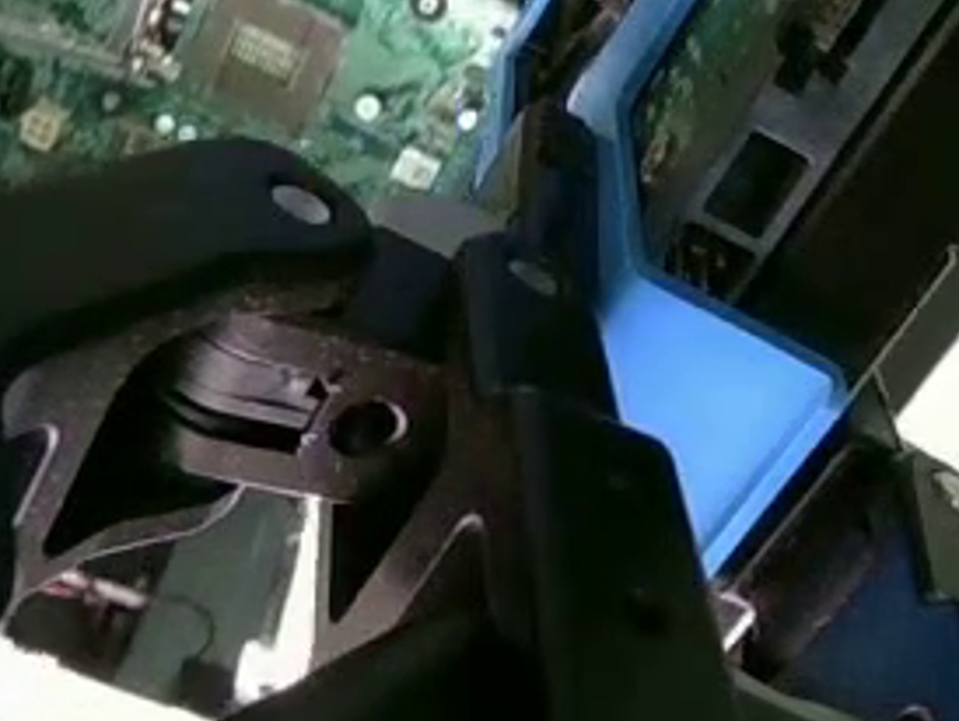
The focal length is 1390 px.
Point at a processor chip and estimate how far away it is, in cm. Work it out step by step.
Position in the image: (267, 50)
Endpoints: (206, 25), (328, 86)
Span in pixels = sqrt((328 - 206)^2 + (86 - 25)^2) = 136 px
True span ≈ 4.0 cm
Depth = focal length * true span / span in pixels = 1390 * 4.0 / 136 = 40.9 cm
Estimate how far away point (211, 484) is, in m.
0.107
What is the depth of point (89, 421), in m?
0.093
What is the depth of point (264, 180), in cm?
10.9
